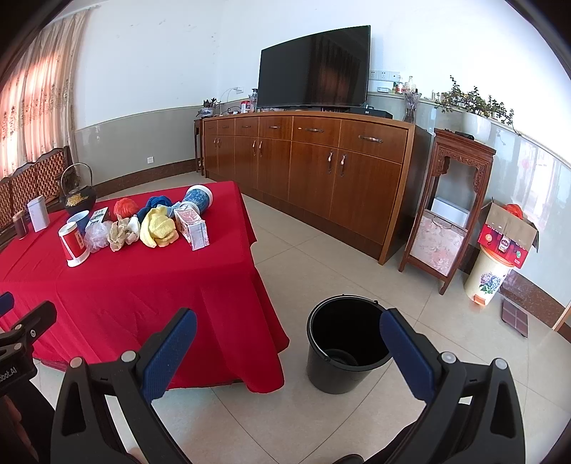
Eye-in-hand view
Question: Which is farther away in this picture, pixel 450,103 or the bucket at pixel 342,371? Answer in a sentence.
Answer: Out of pixel 450,103 and the bucket at pixel 342,371, the one further from the camera is pixel 450,103.

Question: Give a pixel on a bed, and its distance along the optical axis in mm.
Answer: I don't see any bed in this image.

